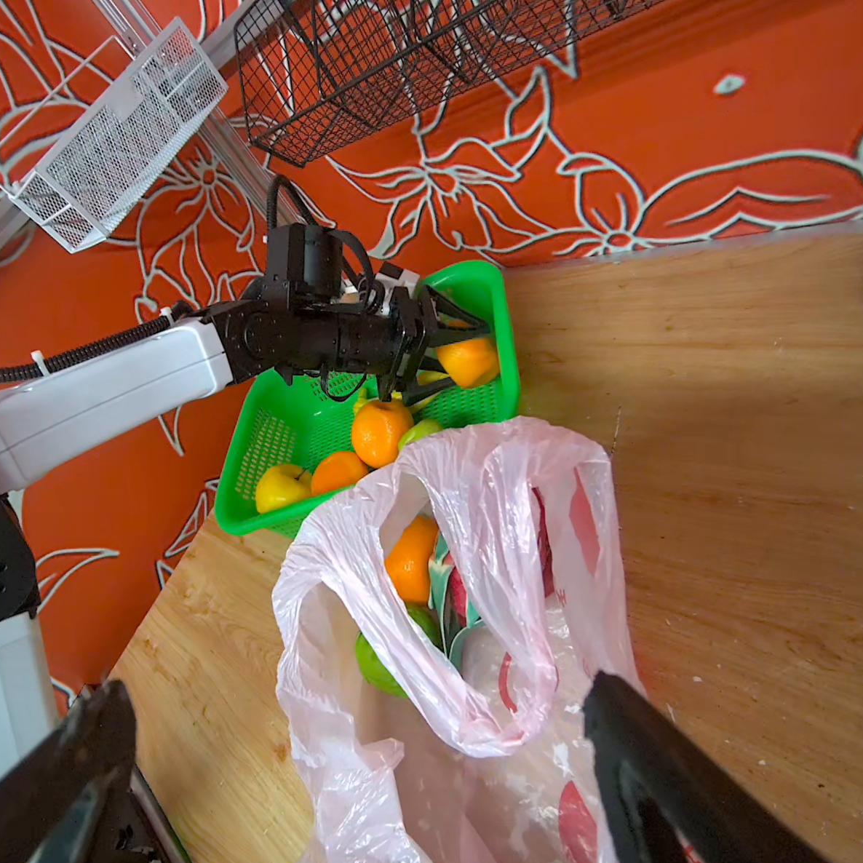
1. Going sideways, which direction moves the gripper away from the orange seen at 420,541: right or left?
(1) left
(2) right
1
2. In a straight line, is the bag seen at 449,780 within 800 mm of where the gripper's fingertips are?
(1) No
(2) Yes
2
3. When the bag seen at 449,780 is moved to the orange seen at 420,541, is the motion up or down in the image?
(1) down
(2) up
2
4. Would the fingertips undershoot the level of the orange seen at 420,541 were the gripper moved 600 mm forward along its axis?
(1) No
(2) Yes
1
